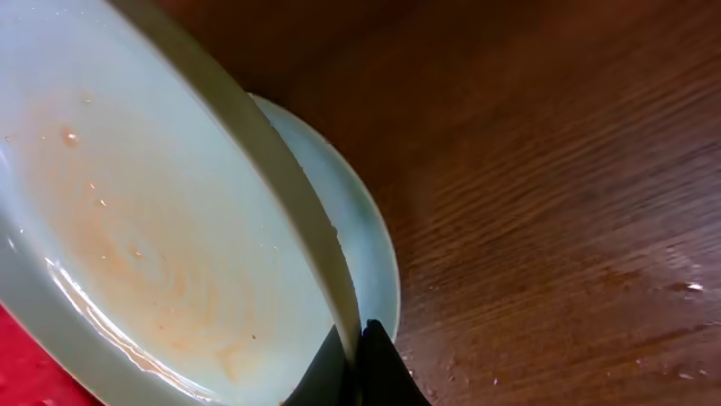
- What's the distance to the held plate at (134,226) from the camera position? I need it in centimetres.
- ~12.1 centimetres
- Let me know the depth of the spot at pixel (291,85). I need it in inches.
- ~6.5 inches
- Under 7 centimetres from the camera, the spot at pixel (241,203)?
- no
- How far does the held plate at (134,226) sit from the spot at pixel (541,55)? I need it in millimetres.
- ~160 millimetres
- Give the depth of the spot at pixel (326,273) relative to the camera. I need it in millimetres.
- ~75 millimetres
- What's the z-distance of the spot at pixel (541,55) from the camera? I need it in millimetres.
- ~140 millimetres
